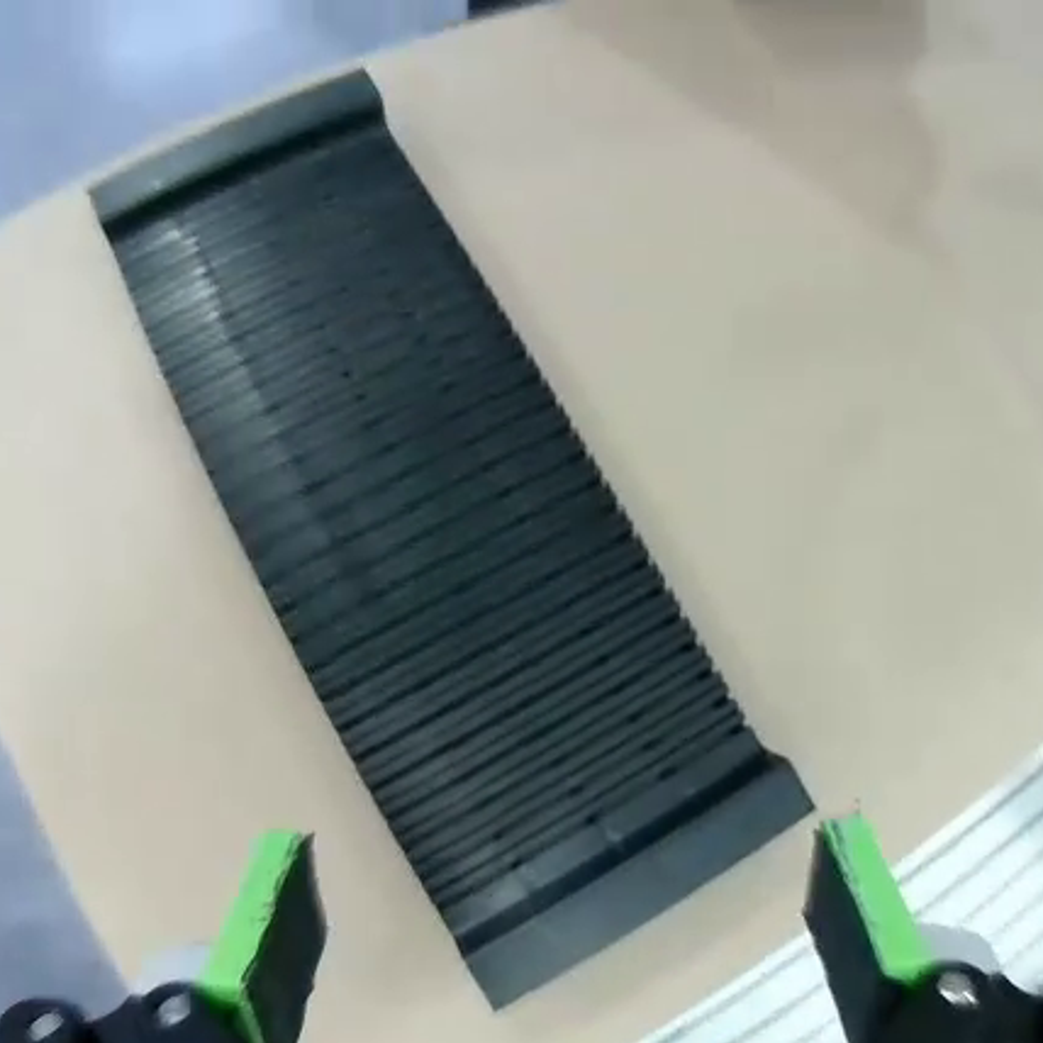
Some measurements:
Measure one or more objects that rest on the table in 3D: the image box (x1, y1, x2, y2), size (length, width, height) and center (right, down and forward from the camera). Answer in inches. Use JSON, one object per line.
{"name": "black ribbed plastic tray", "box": [95, 73, 811, 1004], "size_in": [18.7, 6.9, 1.9], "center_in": [-2.2, -0.8, 17.2]}

